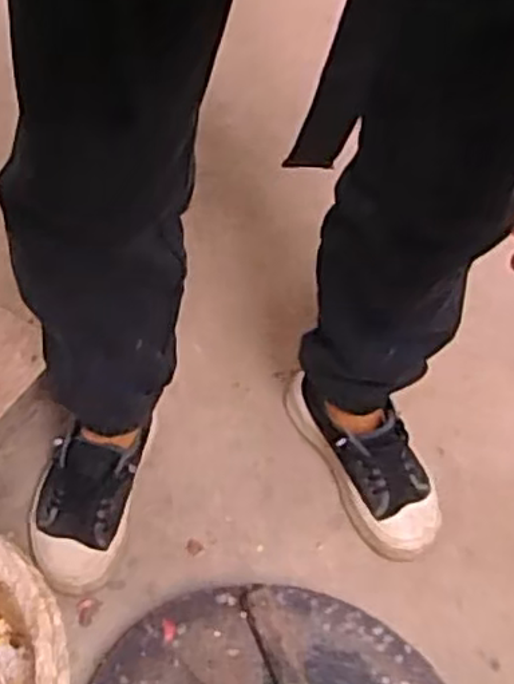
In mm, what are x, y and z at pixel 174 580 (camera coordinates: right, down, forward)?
(-84, 244, 823)

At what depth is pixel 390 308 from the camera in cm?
71.3

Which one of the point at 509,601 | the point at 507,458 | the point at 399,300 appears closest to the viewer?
the point at 399,300

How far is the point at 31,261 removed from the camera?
24.31 inches

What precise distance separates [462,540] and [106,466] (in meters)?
0.380

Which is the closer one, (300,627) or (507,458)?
(300,627)

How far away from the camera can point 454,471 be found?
0.935 metres

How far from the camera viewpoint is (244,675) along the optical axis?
0.728m

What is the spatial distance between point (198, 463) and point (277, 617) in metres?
0.211

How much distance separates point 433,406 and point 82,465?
0.422m

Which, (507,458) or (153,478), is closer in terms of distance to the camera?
(153,478)

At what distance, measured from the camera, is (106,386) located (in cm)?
71.1

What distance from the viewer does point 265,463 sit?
0.924m

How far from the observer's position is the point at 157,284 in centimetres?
66.9

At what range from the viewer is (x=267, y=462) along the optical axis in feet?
3.034

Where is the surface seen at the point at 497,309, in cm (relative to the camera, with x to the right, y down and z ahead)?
(29.9, -3.6, 109.3)

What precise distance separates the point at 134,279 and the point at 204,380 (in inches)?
13.51

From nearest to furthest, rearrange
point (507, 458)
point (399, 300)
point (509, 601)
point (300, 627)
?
point (399, 300), point (300, 627), point (509, 601), point (507, 458)

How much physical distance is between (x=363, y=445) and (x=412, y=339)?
0.140 meters

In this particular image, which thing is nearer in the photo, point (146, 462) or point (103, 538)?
point (103, 538)

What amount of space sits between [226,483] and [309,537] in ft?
0.349

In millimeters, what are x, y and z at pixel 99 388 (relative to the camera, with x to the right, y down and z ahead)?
(-136, 40, 707)

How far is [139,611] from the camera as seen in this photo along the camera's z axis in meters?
0.802
